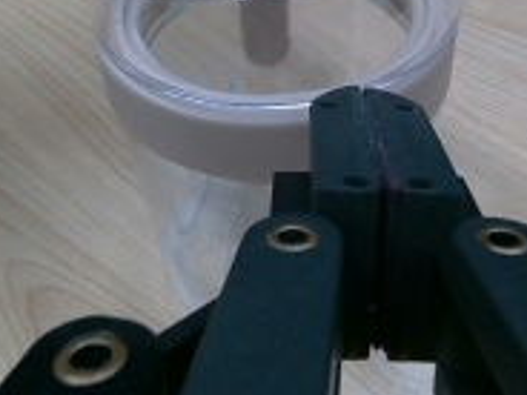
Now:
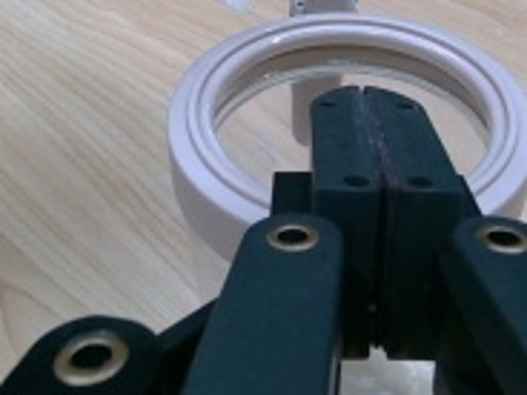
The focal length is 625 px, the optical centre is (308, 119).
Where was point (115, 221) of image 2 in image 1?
[78, 146]
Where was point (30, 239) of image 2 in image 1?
out of view
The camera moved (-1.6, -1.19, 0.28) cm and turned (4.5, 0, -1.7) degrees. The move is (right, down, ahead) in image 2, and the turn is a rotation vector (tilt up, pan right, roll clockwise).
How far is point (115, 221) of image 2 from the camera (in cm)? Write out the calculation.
Match in image 1: (78, 146)
Lens distortion: small
With the camera's turn undone = (78, 146) rotated by (-4.5, 0, 1.7) degrees = (75, 189)
Disparity in x = 75 - 115 = -40 px
Pixels from centre = 75 - 308 = -233 px
Depth = (focal length · move right - pixels from centre · move ahead) / disparity = (625 · (-1.6) - (-233) · 0.28) / (-40) = (-1000 - (-65.24)) / (-40) = -934.76 / (-40) = 23.4 cm
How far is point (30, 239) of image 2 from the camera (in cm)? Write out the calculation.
Match in image 1: out of view, so can't triangulate
Depth ≈ 22.6 cm
